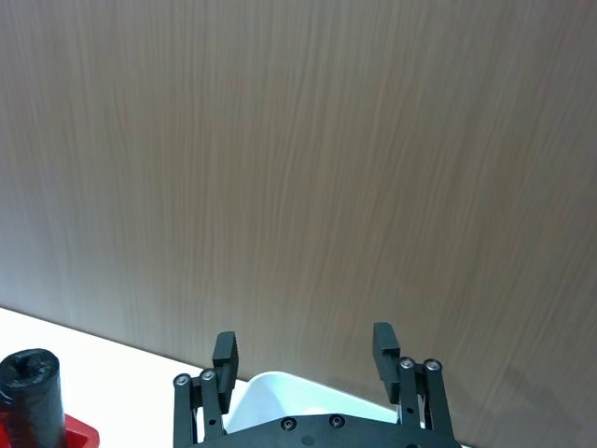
Seen from the camera, point (x=45, y=405) lies at a depth of 28.8 centimetres.
In this image, point (x=17, y=271) is behind point (x=332, y=171) by roughly 17.3 centimetres.
From where the picture was taken, point (x=125, y=108) is about 39.1 centimetres away.
The depth of point (x=263, y=340) is 47.0 centimetres.
Point (x=515, y=360) appears at a camera distance of 39.2 centimetres.
The camera is separated from point (x=249, y=189) by 39.2 centimetres.
The distance from point (x=45, y=405) to point (x=515, y=360) is 44.7 centimetres.
